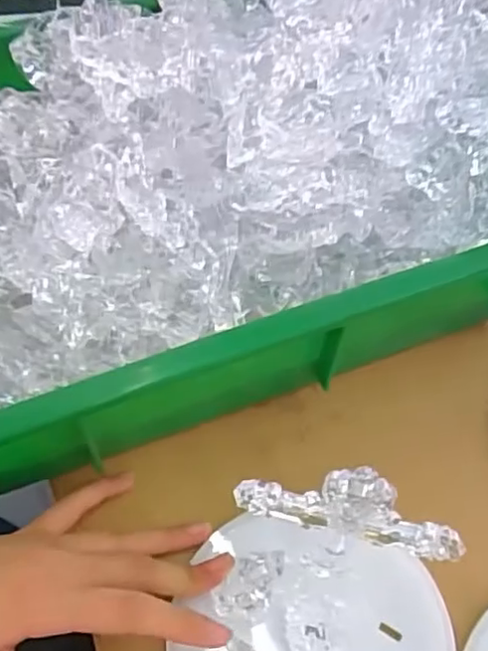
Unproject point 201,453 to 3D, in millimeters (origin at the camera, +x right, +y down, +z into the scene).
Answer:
(-24, 74, 351)

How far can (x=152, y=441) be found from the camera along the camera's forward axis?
34.8 centimetres

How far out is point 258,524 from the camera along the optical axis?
31.2 cm

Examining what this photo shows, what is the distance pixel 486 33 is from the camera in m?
0.364

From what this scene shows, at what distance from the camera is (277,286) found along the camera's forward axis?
32.8cm

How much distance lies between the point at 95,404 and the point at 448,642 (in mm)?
197

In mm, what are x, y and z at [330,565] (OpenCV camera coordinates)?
(42, 118, 300)

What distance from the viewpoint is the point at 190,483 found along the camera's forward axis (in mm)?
347

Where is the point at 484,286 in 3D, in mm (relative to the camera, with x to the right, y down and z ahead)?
(131, -19, 353)

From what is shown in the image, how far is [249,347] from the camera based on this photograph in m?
0.283

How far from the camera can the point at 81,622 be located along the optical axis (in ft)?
0.810

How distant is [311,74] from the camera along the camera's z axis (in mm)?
339

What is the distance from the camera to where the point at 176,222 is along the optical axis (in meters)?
0.336
